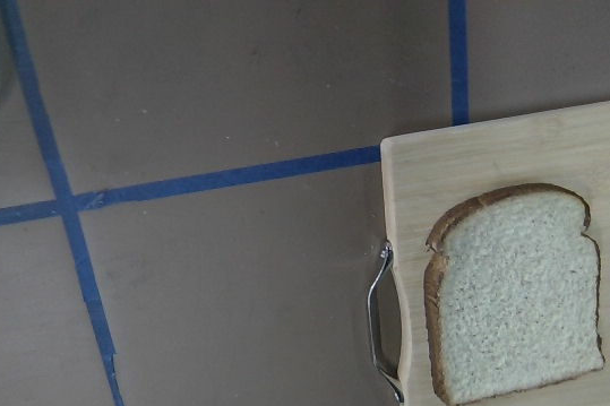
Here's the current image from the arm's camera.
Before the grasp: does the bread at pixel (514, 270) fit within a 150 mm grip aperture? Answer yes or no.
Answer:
yes
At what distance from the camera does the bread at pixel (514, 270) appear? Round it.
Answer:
about 33 cm
